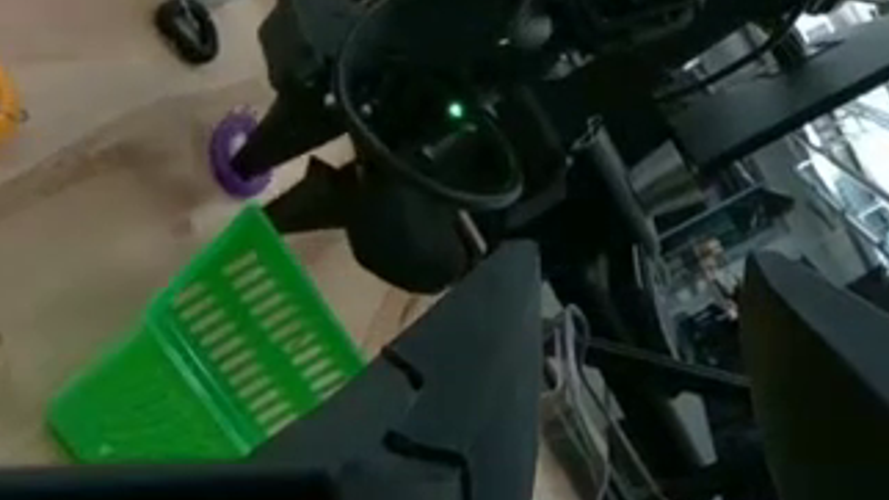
From the camera's perspective, does the basket at (238, 354) sit right or left of the hand?
A) right
B) left
B
Advancing 40 cm: do the gripper fingertips pass the basket at (238, 354)?
A) No
B) Yes
B
